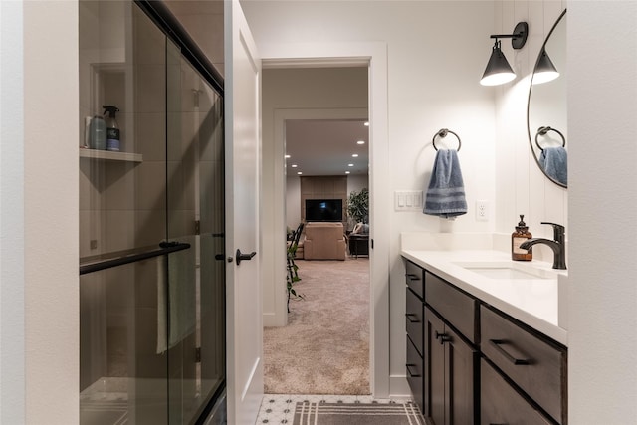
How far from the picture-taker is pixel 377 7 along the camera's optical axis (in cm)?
200

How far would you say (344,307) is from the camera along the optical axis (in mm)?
3846

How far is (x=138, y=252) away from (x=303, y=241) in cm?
706

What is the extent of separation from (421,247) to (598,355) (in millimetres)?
1477

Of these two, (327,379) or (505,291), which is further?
(327,379)

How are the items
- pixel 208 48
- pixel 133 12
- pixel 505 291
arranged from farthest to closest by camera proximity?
pixel 208 48 → pixel 133 12 → pixel 505 291

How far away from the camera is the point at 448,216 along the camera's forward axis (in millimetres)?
1952

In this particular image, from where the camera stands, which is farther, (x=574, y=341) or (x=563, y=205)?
(x=563, y=205)

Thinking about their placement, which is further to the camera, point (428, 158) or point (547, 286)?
point (428, 158)

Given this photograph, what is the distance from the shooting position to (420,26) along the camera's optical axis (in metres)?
2.00

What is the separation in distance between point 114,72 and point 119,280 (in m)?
1.04

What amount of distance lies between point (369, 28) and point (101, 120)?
1597 mm

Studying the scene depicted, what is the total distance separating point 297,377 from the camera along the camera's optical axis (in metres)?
2.22

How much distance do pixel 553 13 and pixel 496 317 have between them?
4.74ft

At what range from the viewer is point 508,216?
1896mm

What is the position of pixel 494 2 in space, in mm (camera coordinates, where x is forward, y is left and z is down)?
(1979, -1064, -1272)

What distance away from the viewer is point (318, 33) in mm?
2004

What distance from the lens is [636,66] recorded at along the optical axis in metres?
0.46

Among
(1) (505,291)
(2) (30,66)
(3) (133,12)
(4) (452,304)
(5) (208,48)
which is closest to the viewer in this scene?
(2) (30,66)

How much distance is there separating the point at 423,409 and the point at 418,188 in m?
1.20

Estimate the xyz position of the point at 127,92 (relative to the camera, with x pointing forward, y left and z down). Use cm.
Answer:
(171, 100, -63)

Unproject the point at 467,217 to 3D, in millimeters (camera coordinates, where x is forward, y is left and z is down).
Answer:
(2033, -926, 31)

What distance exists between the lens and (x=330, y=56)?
1.98 m
